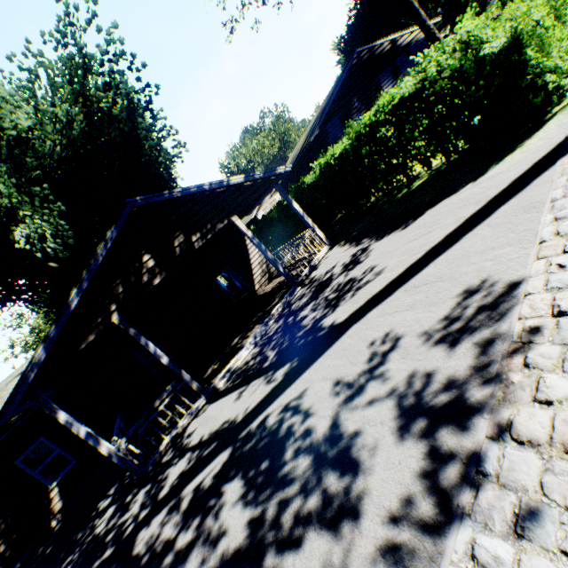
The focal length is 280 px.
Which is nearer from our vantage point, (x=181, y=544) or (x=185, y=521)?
(x=181, y=544)

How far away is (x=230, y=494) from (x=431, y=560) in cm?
336

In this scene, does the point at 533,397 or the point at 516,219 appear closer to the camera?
the point at 533,397

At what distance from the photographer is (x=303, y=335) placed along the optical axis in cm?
729

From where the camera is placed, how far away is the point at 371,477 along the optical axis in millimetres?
3098

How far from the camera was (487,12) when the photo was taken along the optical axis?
160ft

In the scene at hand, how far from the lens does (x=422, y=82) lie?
7371 millimetres

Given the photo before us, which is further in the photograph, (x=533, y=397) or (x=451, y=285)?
(x=451, y=285)

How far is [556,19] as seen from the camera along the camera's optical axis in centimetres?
728

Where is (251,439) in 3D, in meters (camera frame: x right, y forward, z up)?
(-0.61, 5.36, -2.94)

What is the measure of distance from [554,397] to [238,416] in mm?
5648

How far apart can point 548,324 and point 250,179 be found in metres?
9.36

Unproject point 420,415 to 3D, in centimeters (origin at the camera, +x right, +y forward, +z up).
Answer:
(155, 323, -150)

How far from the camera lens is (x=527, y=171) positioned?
549cm

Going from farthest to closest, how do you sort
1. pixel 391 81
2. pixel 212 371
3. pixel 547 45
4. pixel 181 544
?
pixel 391 81 > pixel 212 371 > pixel 547 45 > pixel 181 544

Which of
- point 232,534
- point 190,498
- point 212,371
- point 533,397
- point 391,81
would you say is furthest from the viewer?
point 391,81

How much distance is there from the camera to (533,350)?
286 centimetres

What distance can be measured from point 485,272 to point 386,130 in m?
6.84

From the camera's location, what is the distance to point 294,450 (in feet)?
14.1

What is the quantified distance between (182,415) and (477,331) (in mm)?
8720

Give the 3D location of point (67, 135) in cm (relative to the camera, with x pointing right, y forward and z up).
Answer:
(-1302, 1711, 896)

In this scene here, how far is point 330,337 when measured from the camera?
6156 millimetres

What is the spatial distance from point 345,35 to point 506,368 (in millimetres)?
79695
